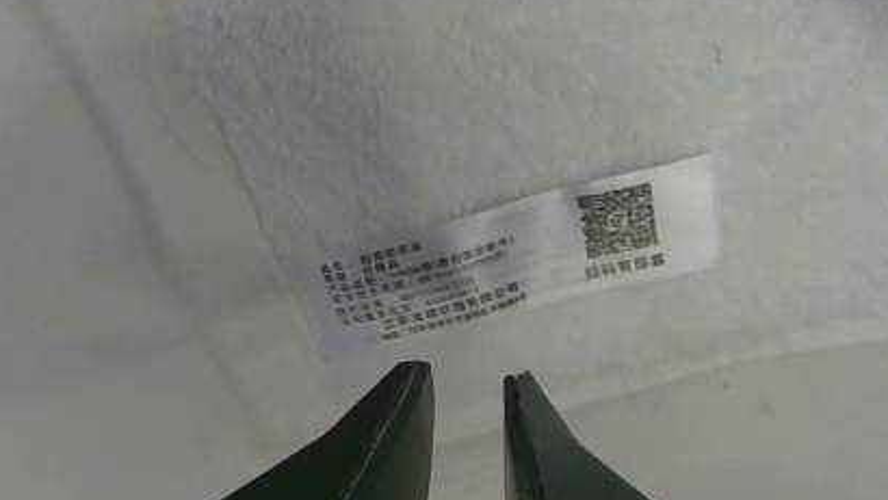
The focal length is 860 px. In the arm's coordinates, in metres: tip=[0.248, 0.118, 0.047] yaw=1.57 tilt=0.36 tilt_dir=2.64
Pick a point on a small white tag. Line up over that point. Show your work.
Small white tag: pixel (644, 226)
Where the gripper would land: (442, 278)
Offset right in the image ≈ 0.044 m
Offset up in the image ≈ 0.008 m
Image right, in the arm's axes = (cos(yaw), sin(yaw)) = (cos(1.57), sin(1.57)) = (0.001, 1.000)
Image up, in the arm's axes = (-sin(yaw), cos(yaw)) = (-1.000, 0.001)
Move = offset right * image right + offset up * image up = 0.044 * (0.001, 1.000) + 0.008 * (-1.000, 0.001) = (-0.008, 0.044) m
Goal = tip + move = (0.248, 0.118) + (-0.008, 0.044) = (0.240, 0.162) m
Length of the move = sqrt((-0.008)^2 + 0.044^2) = 0.045 m
Lined up already (within 0.02 m)? 0.045 >= 0.02, so no
